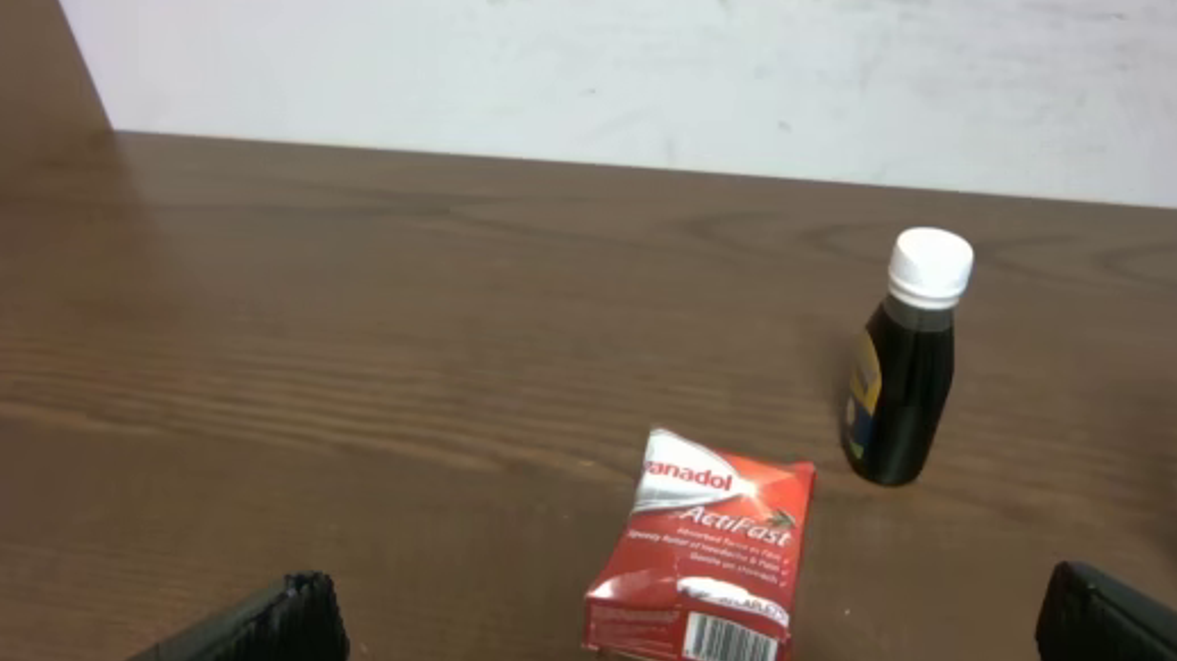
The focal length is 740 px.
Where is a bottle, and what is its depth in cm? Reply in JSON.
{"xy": [903, 369], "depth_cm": 29.0}
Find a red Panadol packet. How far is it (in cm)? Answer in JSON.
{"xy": [691, 596], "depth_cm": 24.1}
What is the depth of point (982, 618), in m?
0.278
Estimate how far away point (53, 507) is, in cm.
30.4
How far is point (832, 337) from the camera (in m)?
0.420
